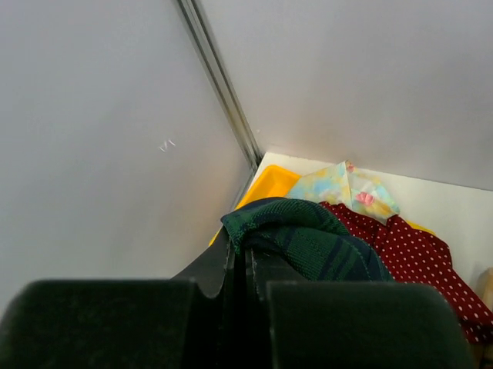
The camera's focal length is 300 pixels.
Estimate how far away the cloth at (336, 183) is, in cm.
59.7
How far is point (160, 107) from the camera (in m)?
0.495
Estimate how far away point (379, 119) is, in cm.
55.1
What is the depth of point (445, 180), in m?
0.622
